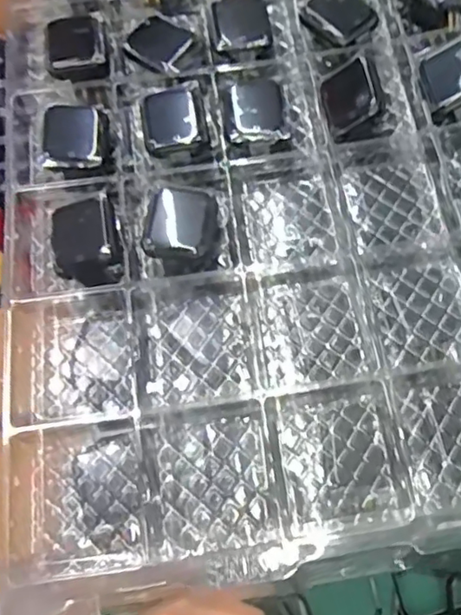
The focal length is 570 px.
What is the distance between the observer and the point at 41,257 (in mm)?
343

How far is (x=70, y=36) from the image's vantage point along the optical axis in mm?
395

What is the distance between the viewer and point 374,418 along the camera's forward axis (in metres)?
0.268

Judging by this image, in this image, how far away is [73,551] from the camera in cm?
25.8

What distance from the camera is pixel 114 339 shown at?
310 mm

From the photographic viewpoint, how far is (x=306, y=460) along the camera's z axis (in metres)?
0.263

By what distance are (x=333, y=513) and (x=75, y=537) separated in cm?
11.8

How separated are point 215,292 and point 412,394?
0.384ft

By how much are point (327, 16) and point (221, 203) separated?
0.137m

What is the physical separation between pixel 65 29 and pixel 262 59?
125mm

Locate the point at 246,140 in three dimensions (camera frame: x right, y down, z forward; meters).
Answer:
(0.013, -0.091, 0.345)

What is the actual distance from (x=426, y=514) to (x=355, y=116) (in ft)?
0.728

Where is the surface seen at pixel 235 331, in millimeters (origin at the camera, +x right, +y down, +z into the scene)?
(5, 16, 304)

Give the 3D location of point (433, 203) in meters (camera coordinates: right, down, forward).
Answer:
(0.118, -0.056, 0.322)

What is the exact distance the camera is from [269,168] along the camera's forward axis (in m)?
0.348

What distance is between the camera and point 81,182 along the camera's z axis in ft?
1.130

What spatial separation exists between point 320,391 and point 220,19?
25.1 centimetres

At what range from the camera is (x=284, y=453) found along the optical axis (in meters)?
0.267
